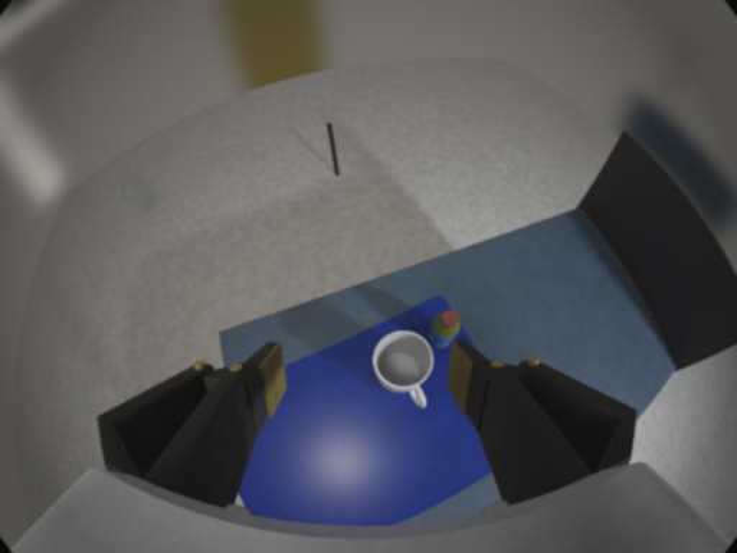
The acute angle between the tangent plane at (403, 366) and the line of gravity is 90°.
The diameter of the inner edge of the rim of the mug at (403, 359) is 9.0 cm.
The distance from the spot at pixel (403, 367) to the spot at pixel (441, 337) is 10.3 cm.
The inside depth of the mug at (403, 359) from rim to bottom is 12.0 cm.
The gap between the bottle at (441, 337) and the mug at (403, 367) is 4.1 cm.
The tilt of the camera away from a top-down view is 29°.
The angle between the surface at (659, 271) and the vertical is 0°.
